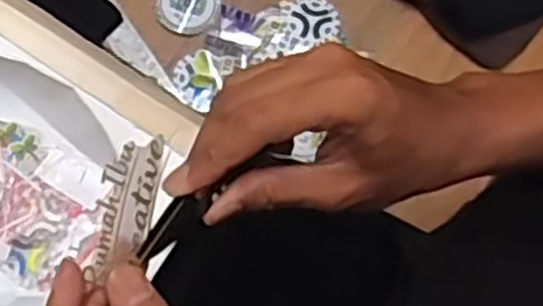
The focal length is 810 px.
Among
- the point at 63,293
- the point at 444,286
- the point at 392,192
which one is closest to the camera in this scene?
the point at 63,293

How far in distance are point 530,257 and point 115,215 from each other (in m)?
0.243

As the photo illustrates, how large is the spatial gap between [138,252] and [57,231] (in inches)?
9.30

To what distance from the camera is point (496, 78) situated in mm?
426

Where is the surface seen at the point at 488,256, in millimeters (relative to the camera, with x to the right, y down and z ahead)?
(125, 60, 483)

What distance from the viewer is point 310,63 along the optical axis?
0.366 m

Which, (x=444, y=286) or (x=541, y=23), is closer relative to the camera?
(x=444, y=286)

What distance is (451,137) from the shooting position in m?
0.390

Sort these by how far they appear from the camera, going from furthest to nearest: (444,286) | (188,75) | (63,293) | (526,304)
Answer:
(188,75)
(444,286)
(526,304)
(63,293)

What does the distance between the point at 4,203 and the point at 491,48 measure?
473 millimetres

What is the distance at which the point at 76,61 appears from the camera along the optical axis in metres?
0.581

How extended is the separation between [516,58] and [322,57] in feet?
1.556

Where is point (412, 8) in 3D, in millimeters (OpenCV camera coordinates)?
(134, -138, 782)

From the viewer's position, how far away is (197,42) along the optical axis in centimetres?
76.3

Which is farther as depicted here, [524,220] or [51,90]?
[51,90]

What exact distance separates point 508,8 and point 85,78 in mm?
428

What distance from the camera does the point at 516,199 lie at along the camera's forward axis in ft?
1.605

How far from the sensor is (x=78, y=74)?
0.578 m

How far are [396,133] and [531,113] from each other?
0.268 ft

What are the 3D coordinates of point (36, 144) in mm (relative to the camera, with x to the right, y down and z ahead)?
(-164, -6, 559)

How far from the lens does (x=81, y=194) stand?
0.562 metres

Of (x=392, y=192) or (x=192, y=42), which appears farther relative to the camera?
(x=192, y=42)

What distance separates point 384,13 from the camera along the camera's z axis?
0.786m
